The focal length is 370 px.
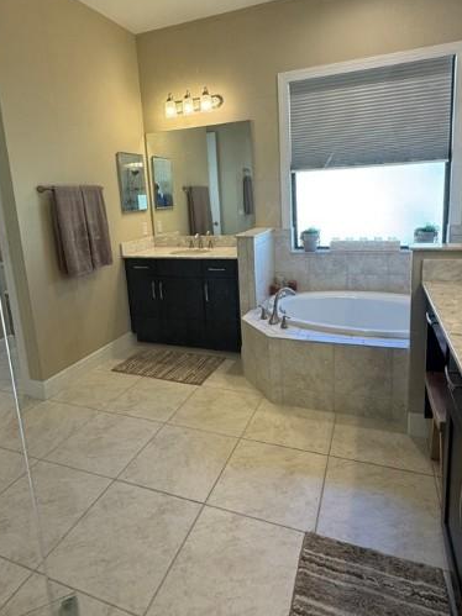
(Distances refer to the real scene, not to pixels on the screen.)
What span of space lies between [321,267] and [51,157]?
2320 millimetres

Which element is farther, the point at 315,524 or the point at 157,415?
the point at 157,415

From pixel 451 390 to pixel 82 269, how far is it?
2.48 meters

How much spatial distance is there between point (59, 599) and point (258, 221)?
2.78m

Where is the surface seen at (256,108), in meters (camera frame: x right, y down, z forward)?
(0.22, -1.79, 3.09)

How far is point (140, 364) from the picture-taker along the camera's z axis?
3.24 metres

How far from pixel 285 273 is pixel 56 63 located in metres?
2.46

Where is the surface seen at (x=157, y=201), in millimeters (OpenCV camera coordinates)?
(-757, -1121, 3711)

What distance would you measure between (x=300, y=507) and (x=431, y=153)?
2.64m

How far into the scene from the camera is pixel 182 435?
2.32 meters

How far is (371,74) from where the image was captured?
9.06 ft

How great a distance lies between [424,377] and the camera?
215 cm

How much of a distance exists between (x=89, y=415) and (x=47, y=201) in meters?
1.51

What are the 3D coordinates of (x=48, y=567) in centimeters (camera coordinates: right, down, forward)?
(-71, 99, 160)

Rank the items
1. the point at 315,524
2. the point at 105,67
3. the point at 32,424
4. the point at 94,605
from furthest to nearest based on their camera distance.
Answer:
the point at 105,67
the point at 32,424
the point at 315,524
the point at 94,605

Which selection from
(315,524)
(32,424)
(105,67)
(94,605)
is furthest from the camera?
(105,67)

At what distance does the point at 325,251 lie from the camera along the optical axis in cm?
323

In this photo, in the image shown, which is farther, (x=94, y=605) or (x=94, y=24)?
(x=94, y=24)

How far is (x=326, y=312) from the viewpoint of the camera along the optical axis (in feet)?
10.4

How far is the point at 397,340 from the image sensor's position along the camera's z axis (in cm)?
234

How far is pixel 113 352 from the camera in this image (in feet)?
11.2

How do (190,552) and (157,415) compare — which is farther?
(157,415)

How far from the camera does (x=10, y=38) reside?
215 cm
